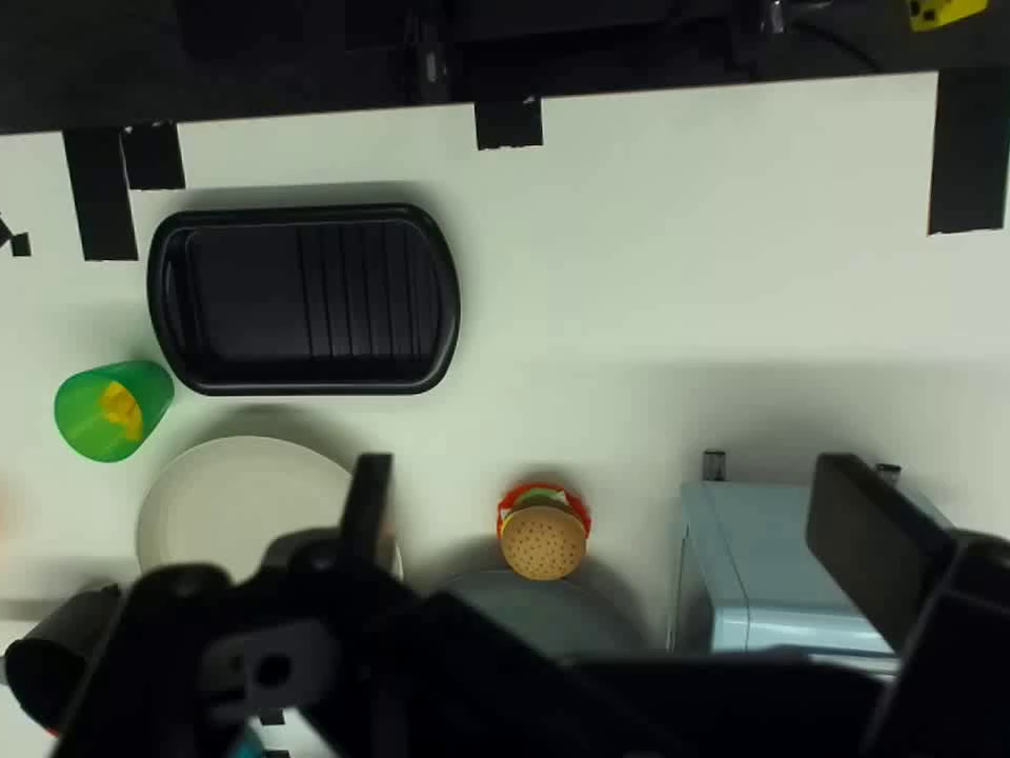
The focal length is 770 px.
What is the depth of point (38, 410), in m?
0.714
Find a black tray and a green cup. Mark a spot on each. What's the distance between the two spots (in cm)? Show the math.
Black tray: at (303, 296), depth ~ 63.9 cm
Green cup: at (112, 401), depth ~ 63.3 cm
Offset in the image plane ~ 17.8 cm
Depth offset = 63.9 - 63.3 = 0.6 cm
Distance = sqrt(offset in the image plane**2 + depth offset**2) = sqrt(17.8**2 + 0.6**2) = 17.8 cm
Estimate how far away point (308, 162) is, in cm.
60.9
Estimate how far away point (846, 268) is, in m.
0.579
